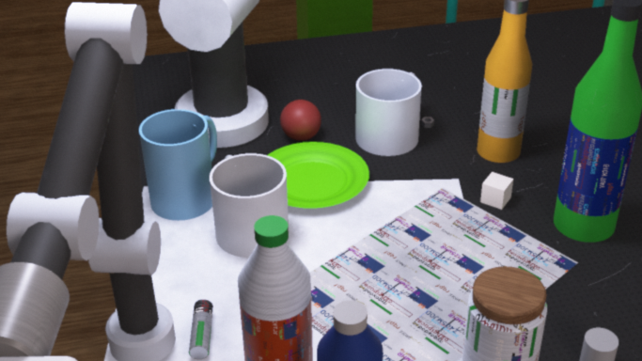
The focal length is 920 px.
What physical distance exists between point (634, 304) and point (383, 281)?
284mm

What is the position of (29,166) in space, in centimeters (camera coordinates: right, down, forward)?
(-89.1, -4.2, 284.5)

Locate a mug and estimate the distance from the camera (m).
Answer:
(387, 117), 1.230 m

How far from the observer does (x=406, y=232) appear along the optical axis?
1.129m

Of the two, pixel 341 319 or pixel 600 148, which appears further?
pixel 600 148

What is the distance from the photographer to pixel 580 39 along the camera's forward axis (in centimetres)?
154.0

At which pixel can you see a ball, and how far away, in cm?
(300, 119), 126.1 cm

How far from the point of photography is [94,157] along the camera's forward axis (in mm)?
772

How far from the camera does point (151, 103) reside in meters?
1.387

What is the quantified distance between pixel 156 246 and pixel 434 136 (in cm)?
52.5

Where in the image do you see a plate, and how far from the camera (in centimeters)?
(321,174), 122.5 centimeters

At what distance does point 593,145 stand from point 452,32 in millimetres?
582

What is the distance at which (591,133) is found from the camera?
1.026 m

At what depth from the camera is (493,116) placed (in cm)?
121.3

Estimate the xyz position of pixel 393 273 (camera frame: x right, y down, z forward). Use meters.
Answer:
(0.084, 0.108, 1.069)

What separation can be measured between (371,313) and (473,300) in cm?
17.0

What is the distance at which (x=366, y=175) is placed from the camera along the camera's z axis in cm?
120.4

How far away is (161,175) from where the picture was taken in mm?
1118
